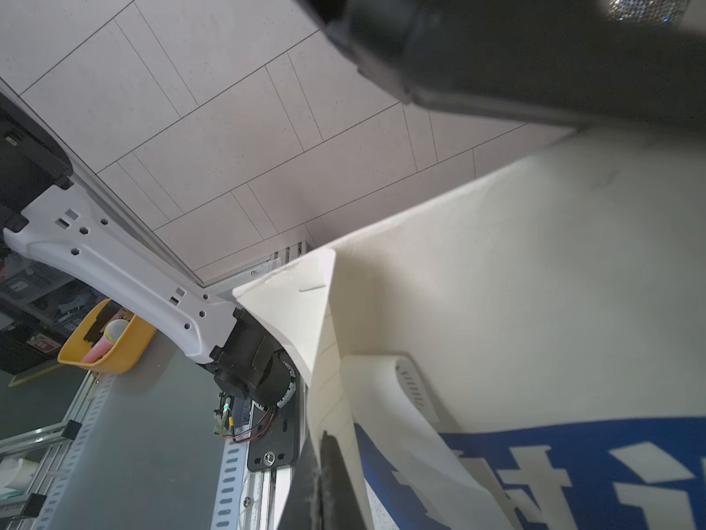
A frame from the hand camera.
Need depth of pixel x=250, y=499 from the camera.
0.334 meters
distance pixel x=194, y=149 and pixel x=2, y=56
0.277 meters
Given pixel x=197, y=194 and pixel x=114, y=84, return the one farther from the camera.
Pixel x=197, y=194
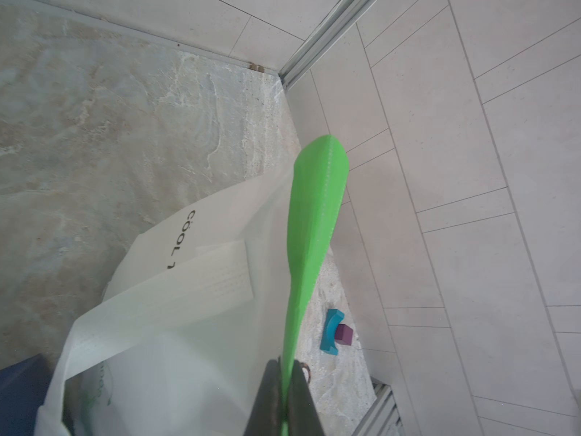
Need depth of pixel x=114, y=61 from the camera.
0.325 meters
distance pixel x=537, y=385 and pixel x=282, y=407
0.528 meters
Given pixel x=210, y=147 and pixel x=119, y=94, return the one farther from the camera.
Pixel x=210, y=147
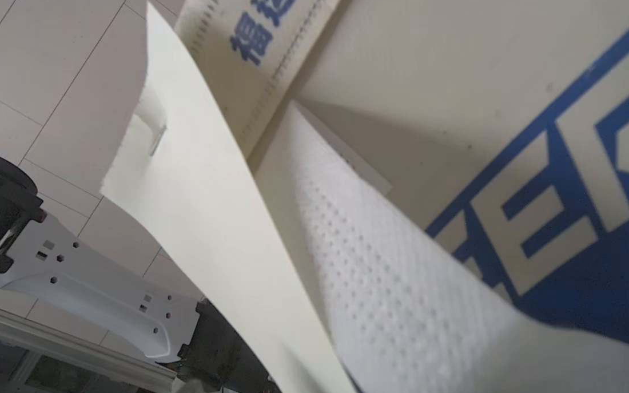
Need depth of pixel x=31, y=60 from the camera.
0.650 meters
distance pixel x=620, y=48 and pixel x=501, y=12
0.024 meters
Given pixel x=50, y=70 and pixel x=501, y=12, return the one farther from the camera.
Pixel x=50, y=70
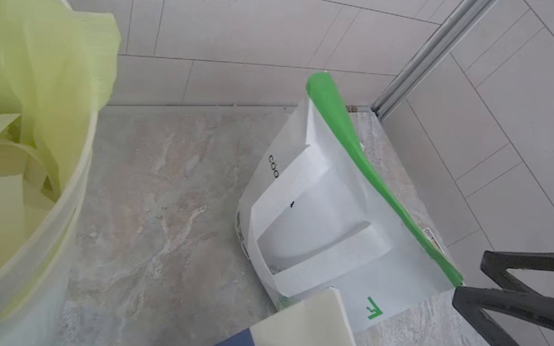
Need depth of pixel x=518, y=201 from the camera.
0.634 meters
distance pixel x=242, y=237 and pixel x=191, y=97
0.254 meters
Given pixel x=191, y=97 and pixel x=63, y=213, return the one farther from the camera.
Pixel x=191, y=97
